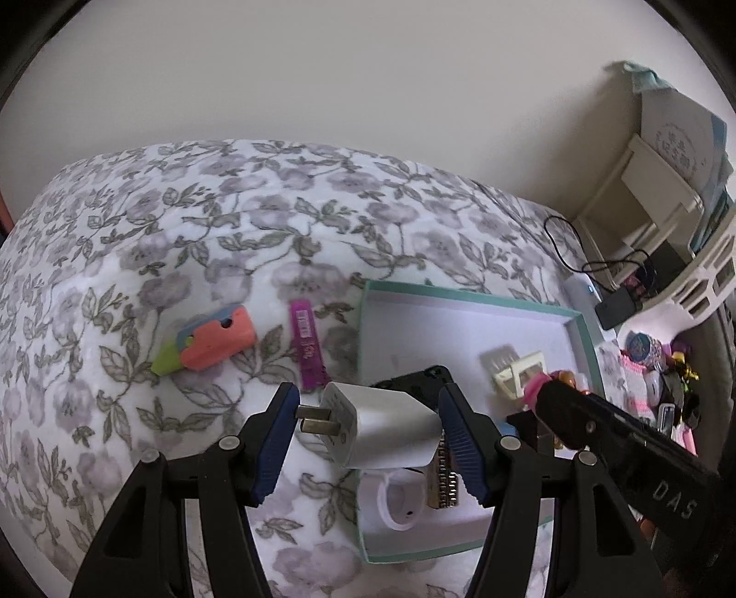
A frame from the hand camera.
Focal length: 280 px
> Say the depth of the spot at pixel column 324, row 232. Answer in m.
0.311 meters
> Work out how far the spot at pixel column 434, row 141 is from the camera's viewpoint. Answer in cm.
43.1 centimeters
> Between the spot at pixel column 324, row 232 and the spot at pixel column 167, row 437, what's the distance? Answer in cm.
26.6 centimeters
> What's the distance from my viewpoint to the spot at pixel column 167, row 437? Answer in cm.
17.5 centimeters
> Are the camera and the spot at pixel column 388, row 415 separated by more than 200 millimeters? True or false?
false
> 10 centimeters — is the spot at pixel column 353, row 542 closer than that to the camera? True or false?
false
